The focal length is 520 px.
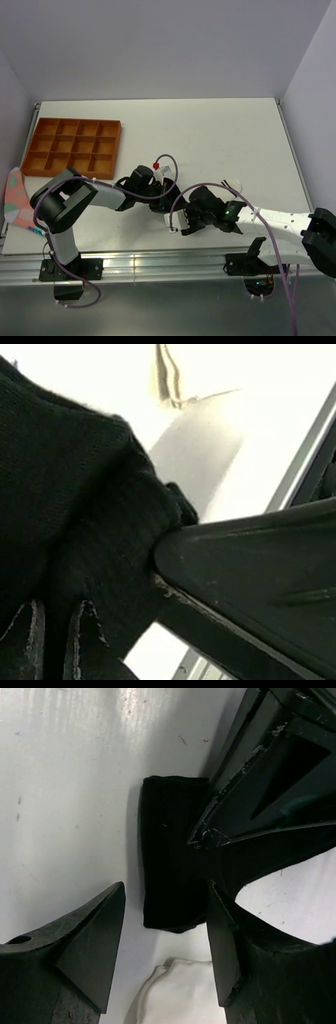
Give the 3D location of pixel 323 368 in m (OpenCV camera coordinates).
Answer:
(0.101, -0.094, 0.370)

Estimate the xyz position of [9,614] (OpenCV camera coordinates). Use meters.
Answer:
(-0.043, 0.028, 0.136)

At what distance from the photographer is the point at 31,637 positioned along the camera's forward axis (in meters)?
0.105

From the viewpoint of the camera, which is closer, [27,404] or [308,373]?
[27,404]

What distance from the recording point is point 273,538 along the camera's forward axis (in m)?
0.145

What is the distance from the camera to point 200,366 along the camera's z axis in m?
0.203

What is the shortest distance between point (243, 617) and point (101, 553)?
4.1 centimetres

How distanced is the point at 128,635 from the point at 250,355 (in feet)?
0.513

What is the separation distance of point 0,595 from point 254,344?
17.9 centimetres

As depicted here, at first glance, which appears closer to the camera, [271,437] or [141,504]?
[141,504]

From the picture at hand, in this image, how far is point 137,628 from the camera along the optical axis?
157 mm

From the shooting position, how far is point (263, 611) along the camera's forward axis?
13.7 cm

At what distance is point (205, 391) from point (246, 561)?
3.59 inches

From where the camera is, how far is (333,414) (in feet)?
1.359

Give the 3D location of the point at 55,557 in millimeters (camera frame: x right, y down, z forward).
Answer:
(-31, 13, 141)

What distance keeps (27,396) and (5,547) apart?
0.125 feet

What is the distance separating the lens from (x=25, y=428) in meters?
0.126

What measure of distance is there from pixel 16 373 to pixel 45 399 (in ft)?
0.042

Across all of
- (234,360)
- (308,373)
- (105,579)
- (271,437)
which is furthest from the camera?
(308,373)

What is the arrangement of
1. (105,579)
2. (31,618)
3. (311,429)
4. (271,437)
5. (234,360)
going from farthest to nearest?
(311,429), (271,437), (234,360), (105,579), (31,618)

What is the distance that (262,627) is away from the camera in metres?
0.135

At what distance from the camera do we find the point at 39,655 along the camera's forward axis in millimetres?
97

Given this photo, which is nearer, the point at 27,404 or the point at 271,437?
the point at 27,404
